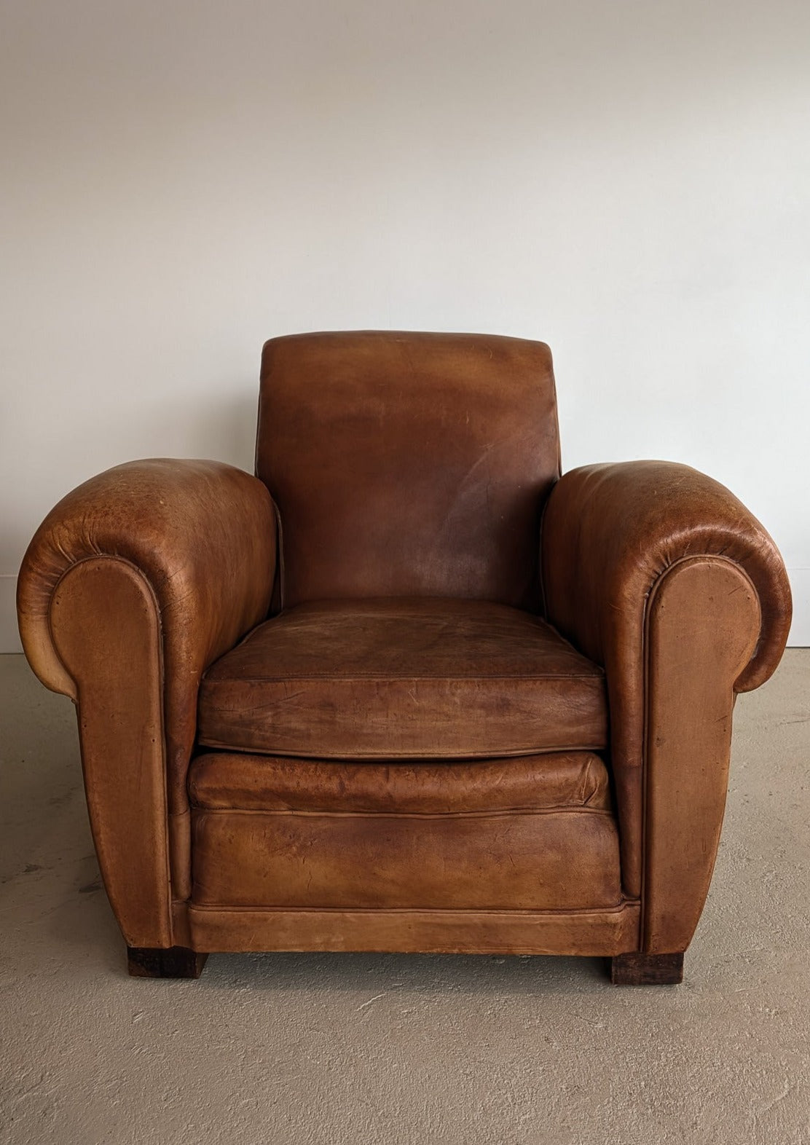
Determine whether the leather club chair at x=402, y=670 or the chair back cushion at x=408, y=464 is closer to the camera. The leather club chair is closer to the camera.
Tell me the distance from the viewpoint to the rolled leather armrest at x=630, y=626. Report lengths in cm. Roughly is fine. It's 161 cm away.
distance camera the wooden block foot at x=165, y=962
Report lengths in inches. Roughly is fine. Approximately 67 in.
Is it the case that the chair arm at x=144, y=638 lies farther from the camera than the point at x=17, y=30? Nope.
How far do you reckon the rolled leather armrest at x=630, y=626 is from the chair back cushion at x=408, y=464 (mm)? About 716 mm.
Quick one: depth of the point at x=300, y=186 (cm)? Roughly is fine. Roughly 306 cm.
